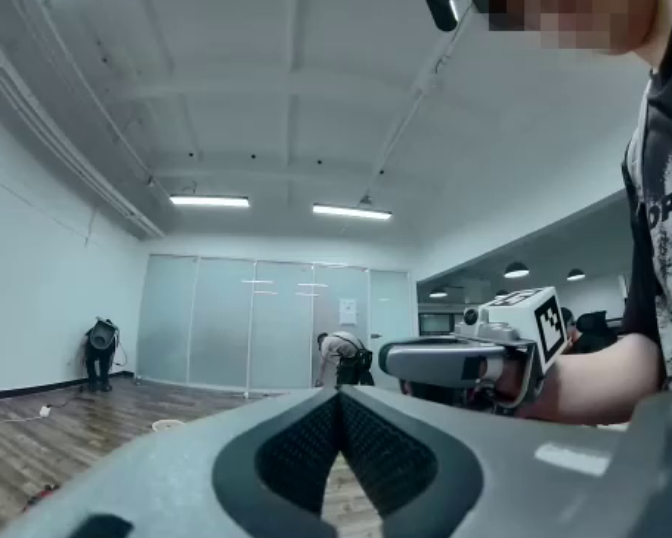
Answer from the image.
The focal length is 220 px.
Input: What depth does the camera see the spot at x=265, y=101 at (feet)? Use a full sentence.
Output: The camera sees the spot at x=265, y=101 at a depth of 7.1 ft.
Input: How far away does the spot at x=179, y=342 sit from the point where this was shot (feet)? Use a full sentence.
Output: The distance between the camera and the spot at x=179, y=342 comes out to 10.0 ft.
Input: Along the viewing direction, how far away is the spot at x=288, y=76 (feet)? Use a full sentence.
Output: As far as I can tell, the spot at x=288, y=76 is 6.2 ft from the camera.
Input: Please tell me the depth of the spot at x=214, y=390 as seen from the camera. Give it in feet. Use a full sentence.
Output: The camera is separated from the spot at x=214, y=390 by 9.6 ft.
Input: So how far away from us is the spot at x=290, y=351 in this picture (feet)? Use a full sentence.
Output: In this image, the depth of the spot at x=290, y=351 is roughly 11.1 ft.
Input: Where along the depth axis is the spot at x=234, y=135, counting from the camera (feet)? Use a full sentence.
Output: From where the picture was taken, the spot at x=234, y=135 is about 8.5 ft away.
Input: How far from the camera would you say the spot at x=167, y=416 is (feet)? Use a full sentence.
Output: Looking through the camera, the spot at x=167, y=416 is about 5.6 ft away.
